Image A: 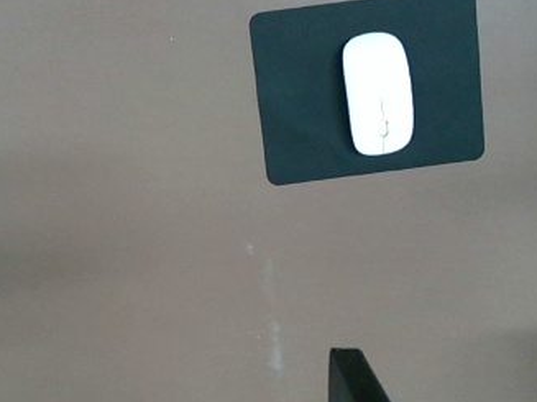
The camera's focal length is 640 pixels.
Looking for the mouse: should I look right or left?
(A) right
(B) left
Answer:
A
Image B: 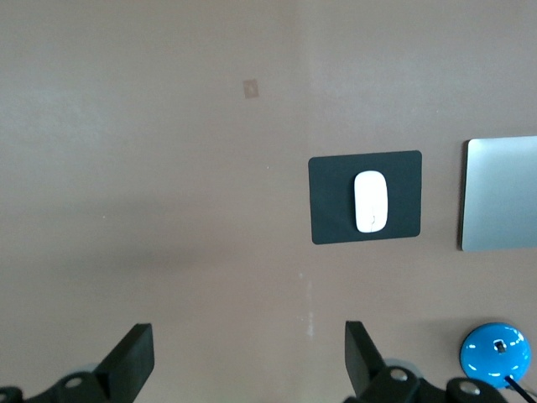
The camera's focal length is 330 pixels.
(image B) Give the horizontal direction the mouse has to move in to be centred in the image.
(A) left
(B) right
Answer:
A
